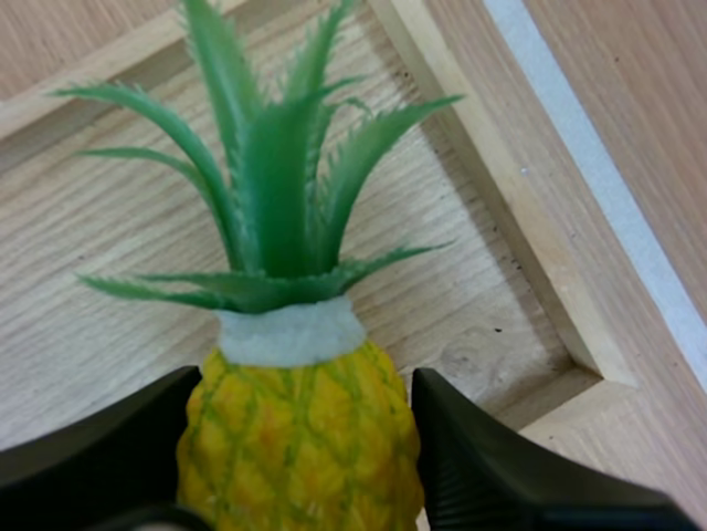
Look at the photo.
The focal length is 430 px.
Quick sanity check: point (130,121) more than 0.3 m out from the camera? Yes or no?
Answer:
No.
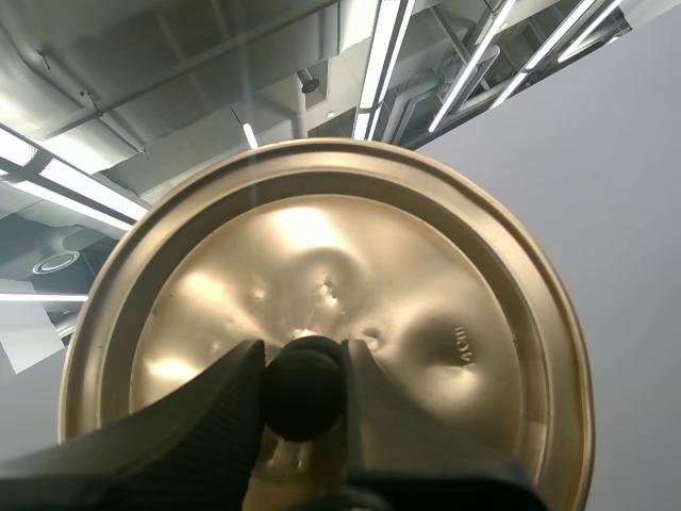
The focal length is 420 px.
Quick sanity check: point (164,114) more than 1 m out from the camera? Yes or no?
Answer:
Yes.
